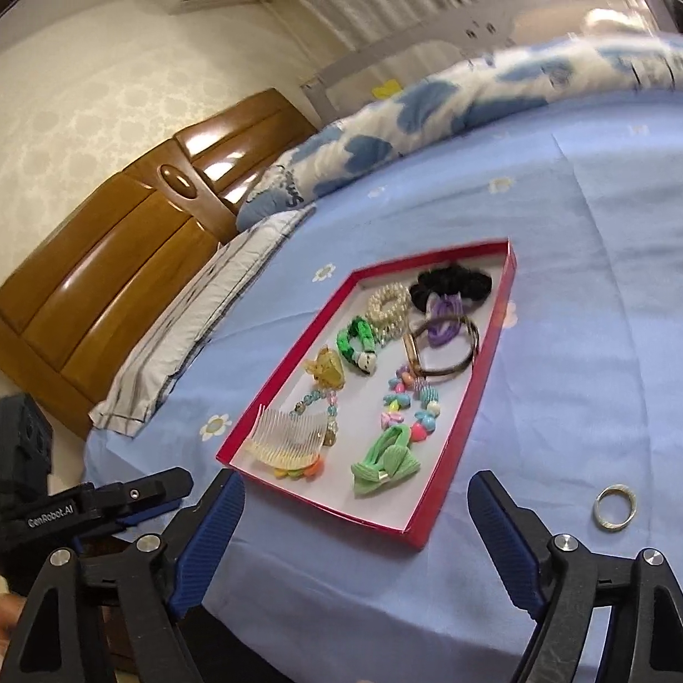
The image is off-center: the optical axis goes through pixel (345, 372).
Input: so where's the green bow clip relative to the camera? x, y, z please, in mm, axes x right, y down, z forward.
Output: 22, 51, 210
